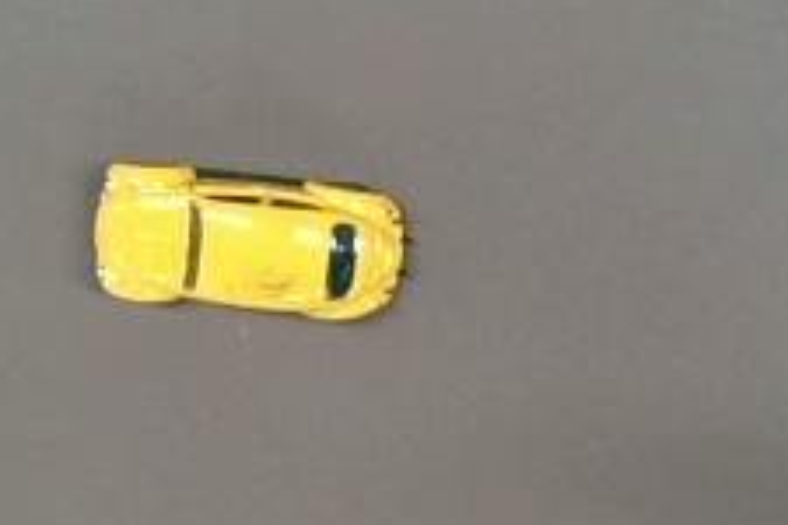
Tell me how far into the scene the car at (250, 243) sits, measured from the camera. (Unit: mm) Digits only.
448
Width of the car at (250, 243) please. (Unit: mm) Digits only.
43
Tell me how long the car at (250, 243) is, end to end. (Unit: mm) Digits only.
108
